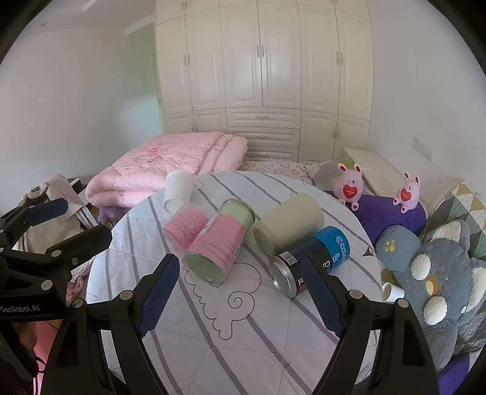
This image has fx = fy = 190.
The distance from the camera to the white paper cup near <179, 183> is 38.7 centimeters.
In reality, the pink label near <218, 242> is 5.8 centimeters wide.
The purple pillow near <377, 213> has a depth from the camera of 59.0 centimeters.
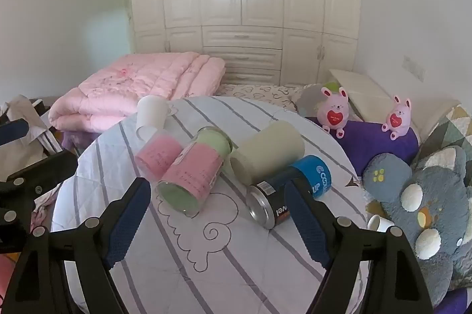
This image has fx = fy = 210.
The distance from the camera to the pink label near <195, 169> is 26.4 centimeters.
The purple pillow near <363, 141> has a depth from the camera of 60.6 centimeters.
